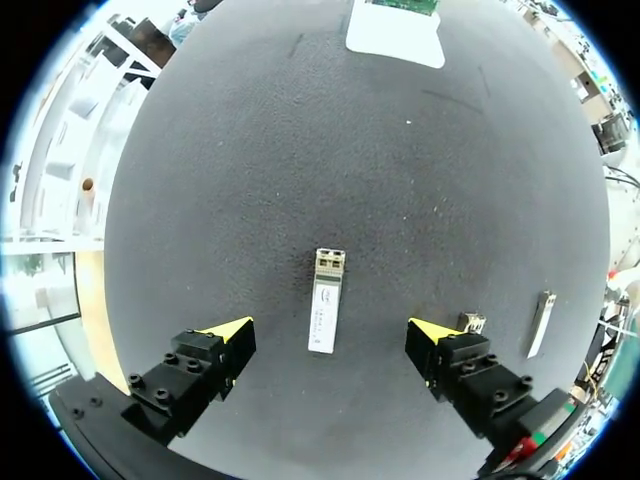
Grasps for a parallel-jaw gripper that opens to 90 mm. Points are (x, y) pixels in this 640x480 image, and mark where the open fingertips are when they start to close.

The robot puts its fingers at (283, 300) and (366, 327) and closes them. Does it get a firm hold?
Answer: Yes

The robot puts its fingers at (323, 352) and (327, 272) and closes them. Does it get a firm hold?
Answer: No

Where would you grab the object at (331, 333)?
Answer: [[292, 298], [359, 306]]

